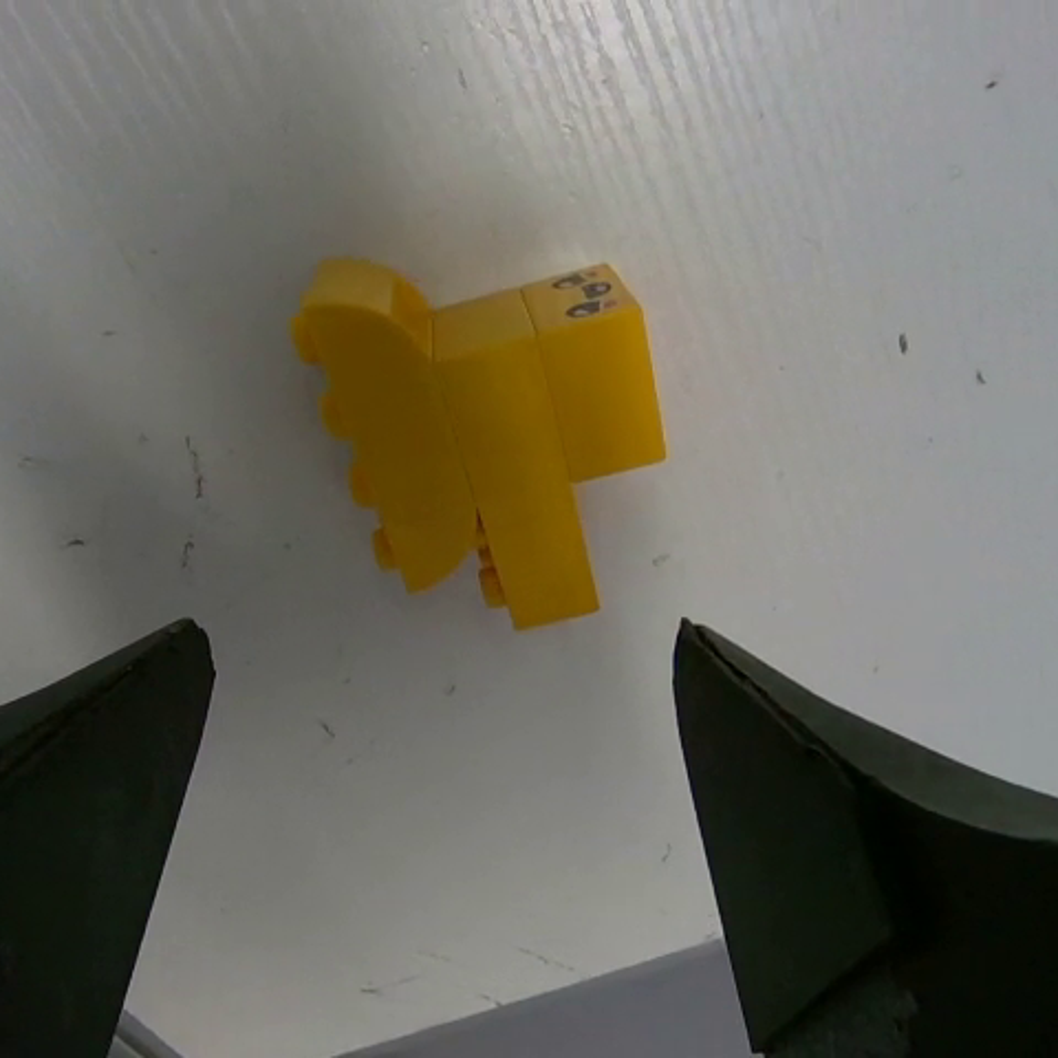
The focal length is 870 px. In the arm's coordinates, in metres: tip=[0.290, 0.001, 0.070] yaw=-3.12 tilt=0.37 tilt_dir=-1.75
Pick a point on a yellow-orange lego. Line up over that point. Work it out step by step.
Yellow-orange lego: at (503, 397)
Where the gripper would land: (434, 547)
Gap right in the image ≈ 0.014 m
Gap up in the image ≈ 0.033 m
Image right, in the arm's axes = (cos(yaw), sin(yaw)) = (cos(-3.12), sin(-3.12)) = (-1.000, -0.022)
Image up, in the arm's axes = (-sin(yaw), cos(yaw)) = (0.022, -1.000)
Move = gap right * image right + gap up * image up = 0.014 * (-1.000, -0.022) + 0.033 * (0.022, -1.000) = (-0.013, -0.033) m
Target = tip + move = (0.290, 0.001) + (-0.013, -0.033) = (0.277, -0.032) m
Distance to move = sqrt((-0.013)^2 + (-0.033)^2) = 0.035 m
Lined up before the move (within 0.02 m)? 0.035 >= 0.02, so no
